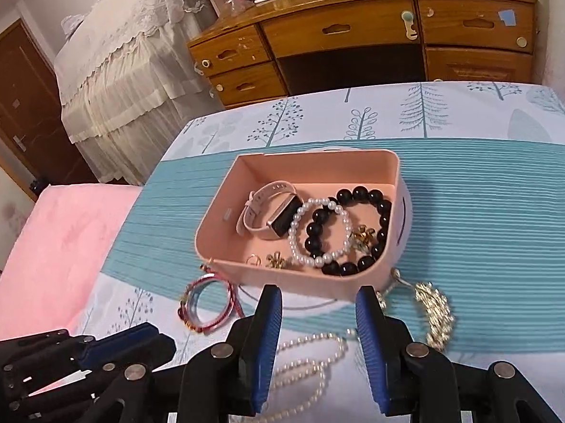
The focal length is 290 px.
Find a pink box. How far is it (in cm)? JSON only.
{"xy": [316, 173], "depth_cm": 30.2}
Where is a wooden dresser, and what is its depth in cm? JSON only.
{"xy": [401, 26], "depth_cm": 66.5}
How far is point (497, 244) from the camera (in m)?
0.217
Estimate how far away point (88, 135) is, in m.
1.472
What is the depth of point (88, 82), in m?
1.153
